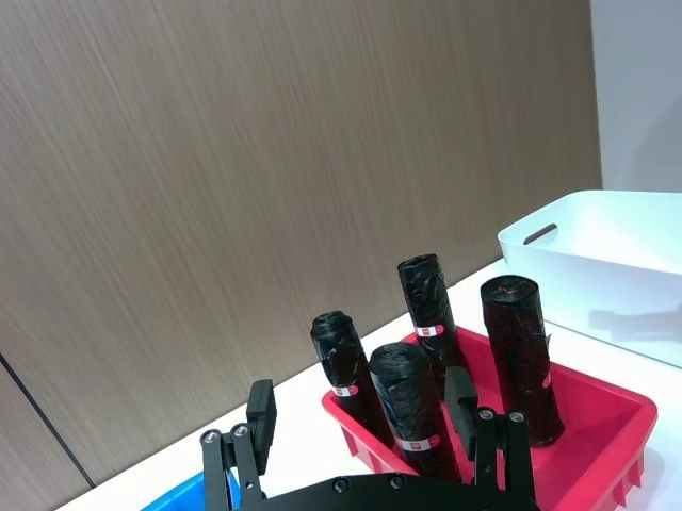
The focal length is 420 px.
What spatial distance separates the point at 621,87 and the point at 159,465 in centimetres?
91.6

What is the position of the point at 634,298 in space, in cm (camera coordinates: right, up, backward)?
(28.5, -4.8, -40.6)

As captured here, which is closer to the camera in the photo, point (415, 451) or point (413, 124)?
point (415, 451)

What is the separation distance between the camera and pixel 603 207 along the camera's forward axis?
1.911 ft

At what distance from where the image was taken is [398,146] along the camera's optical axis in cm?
61.1

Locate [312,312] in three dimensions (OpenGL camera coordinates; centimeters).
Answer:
(-4.2, -9.0, -59.5)

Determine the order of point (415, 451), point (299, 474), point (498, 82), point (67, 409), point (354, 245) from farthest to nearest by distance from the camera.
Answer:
point (498, 82)
point (354, 245)
point (67, 409)
point (299, 474)
point (415, 451)

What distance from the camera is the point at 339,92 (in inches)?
22.04

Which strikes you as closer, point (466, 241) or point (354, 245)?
point (354, 245)

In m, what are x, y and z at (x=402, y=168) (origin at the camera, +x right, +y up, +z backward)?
(0.088, 0.119, -0.620)

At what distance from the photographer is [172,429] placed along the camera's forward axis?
526 millimetres

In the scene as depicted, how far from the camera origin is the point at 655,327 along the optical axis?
1.319 ft

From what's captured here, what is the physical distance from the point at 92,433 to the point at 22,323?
151mm

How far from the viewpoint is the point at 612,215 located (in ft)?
1.896

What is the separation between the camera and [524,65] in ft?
2.238

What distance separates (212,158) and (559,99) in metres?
0.601

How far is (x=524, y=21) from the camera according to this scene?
665 millimetres

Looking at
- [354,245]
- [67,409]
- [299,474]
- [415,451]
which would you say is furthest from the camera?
[354,245]

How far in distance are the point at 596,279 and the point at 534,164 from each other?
1.164 ft

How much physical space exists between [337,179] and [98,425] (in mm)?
421

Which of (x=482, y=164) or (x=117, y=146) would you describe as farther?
(x=482, y=164)

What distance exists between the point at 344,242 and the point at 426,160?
18.0 cm

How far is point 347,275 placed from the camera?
24.05 inches
